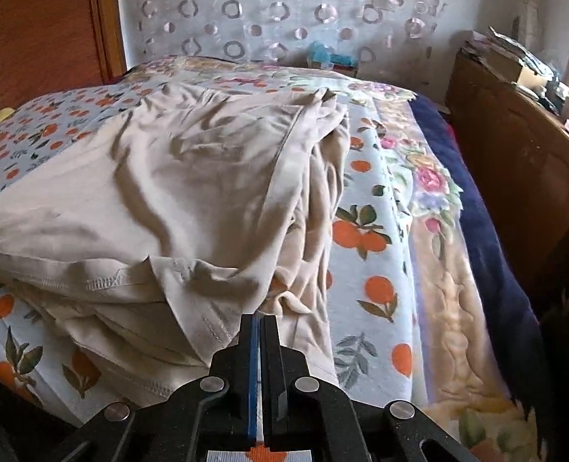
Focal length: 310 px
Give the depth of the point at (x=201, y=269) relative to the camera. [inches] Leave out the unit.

5.8

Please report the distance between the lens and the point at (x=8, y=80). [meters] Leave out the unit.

0.661

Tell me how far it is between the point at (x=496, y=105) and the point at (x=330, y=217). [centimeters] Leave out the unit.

162.2

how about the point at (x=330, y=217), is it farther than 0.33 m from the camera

No

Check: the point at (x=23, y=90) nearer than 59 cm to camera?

No

